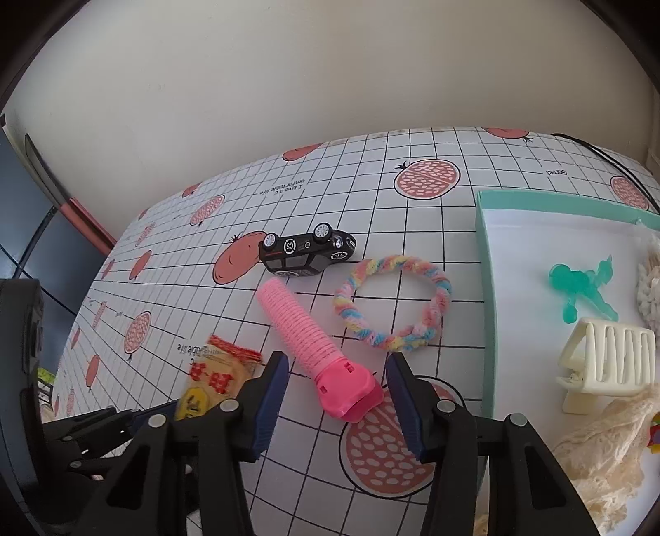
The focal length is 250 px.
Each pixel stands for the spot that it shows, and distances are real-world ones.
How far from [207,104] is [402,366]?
568mm

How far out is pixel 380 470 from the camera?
0.347ft

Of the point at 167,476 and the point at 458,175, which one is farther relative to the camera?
the point at 458,175

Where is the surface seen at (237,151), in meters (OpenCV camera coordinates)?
(-0.207, -0.298, 0.456)

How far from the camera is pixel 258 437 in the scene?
0.215ft

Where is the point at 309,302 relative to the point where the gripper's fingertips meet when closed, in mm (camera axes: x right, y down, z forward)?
(-19, -29, 51)

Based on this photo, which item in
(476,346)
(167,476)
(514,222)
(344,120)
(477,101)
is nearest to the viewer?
(167,476)

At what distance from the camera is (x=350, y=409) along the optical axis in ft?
0.372

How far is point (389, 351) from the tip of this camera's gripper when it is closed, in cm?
3.2

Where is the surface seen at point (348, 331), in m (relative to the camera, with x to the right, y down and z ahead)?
(0.008, 0.025, 0.158)

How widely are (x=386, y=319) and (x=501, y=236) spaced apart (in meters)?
0.102

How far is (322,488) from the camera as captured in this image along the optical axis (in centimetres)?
10.8

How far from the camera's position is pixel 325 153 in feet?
1.009

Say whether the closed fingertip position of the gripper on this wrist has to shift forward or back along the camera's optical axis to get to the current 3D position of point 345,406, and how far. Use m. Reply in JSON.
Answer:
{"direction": "back", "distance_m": 0.020}

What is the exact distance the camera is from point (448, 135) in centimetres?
24.2

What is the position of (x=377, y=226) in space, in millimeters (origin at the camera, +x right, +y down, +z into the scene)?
(35, -52, 198)

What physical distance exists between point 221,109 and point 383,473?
585mm

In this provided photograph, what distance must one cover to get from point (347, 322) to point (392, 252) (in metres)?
0.066

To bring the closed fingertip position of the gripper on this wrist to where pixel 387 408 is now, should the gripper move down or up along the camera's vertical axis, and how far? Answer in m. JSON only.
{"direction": "down", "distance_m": 0.026}

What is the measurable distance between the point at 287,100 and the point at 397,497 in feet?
1.680

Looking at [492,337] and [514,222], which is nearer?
[492,337]

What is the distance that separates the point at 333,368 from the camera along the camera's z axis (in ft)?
0.392

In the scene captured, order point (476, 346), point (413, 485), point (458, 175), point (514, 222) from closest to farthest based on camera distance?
point (413, 485) → point (476, 346) → point (514, 222) → point (458, 175)

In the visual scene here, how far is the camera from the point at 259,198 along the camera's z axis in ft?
0.981

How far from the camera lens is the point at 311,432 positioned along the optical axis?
129 mm

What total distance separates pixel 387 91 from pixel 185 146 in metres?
0.478
